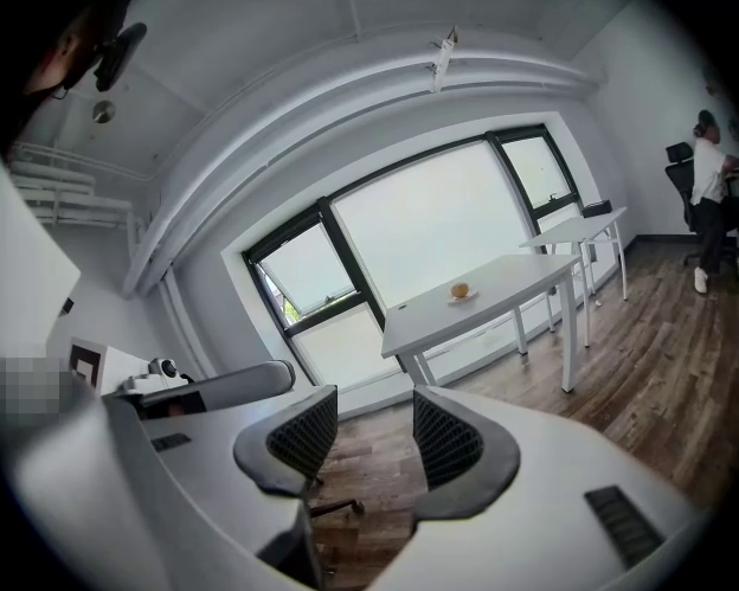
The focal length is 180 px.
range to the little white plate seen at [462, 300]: 71.1 centimeters
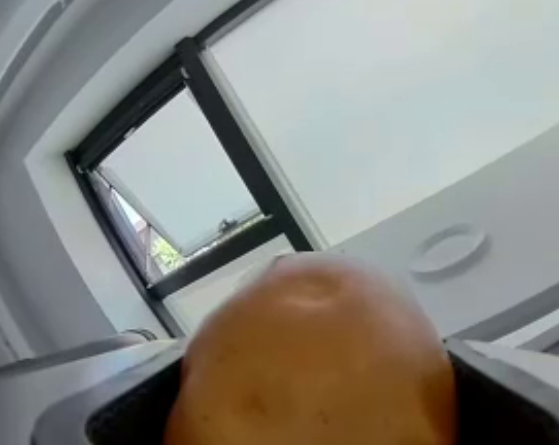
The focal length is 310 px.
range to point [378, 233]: 83.7 centimeters
